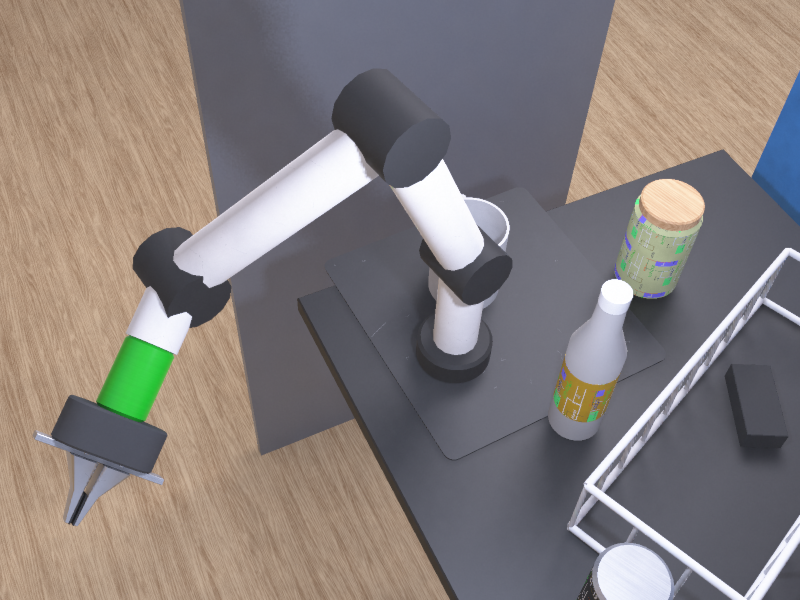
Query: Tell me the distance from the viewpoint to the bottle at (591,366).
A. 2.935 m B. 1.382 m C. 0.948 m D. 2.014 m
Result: C
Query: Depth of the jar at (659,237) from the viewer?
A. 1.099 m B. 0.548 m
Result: A
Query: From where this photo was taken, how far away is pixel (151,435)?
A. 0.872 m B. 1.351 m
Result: A
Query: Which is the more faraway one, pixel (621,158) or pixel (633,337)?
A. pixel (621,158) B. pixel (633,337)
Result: A
